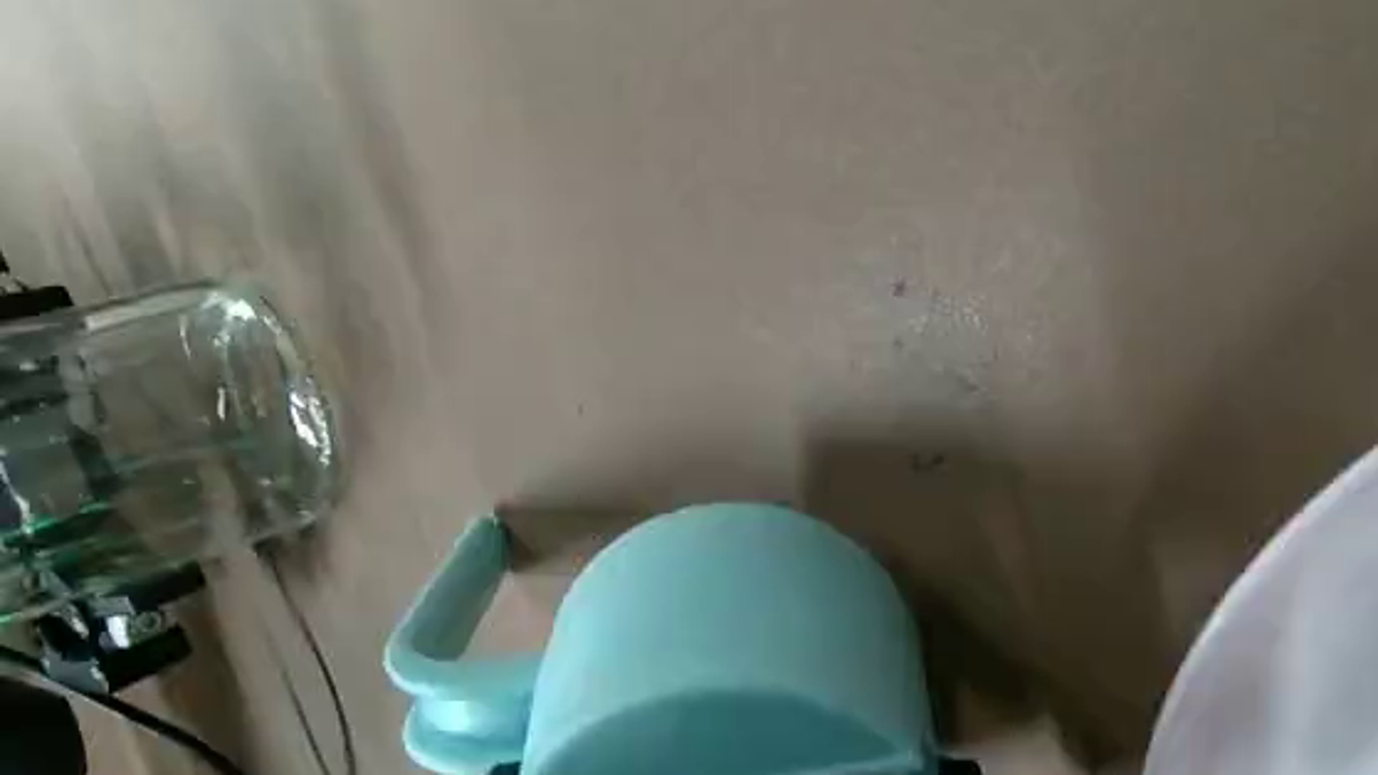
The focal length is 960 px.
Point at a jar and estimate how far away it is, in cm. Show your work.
Position in the image: (161, 443)
Edge pixels: (115, 299), (180, 568)
Apparent size = sqrt((180 - 115)^2 + (568 - 299)^2) = 277 px
Real size: about 8.0 cm
Depth = focal length * real size / apparent size = 960 * 8.0 / 277 = 27.7 cm
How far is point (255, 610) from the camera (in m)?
0.393
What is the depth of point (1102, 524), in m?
0.137
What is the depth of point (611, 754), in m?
0.114
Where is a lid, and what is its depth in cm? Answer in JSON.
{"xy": [719, 652], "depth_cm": 11.9}
